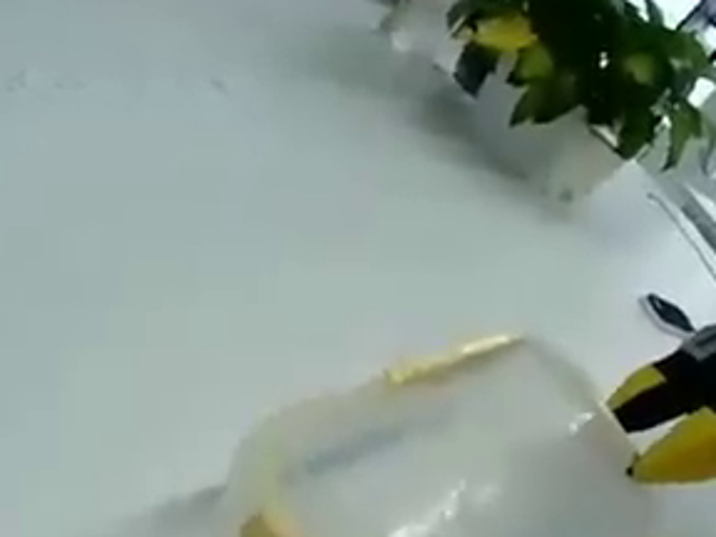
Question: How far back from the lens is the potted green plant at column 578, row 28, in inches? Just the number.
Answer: 19.4

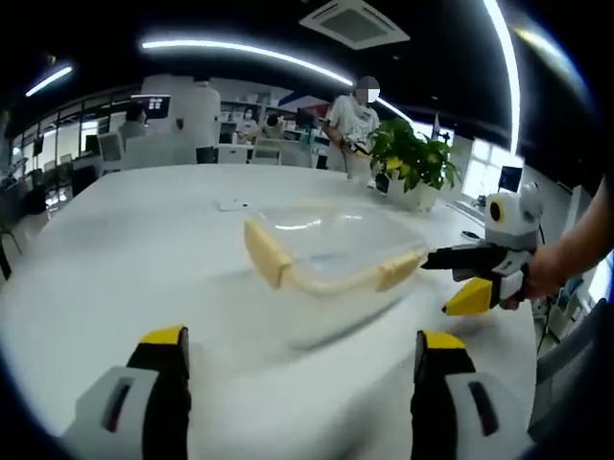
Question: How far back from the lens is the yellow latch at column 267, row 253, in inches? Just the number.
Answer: 5.0

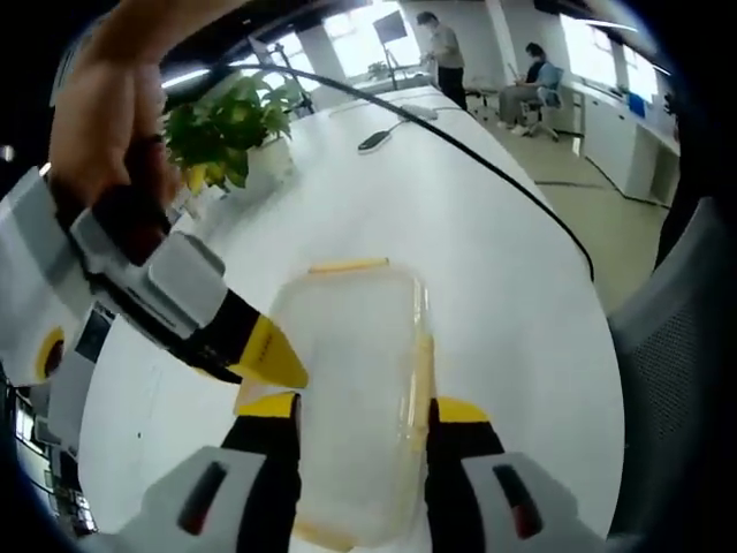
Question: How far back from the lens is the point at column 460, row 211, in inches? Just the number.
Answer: 11.3

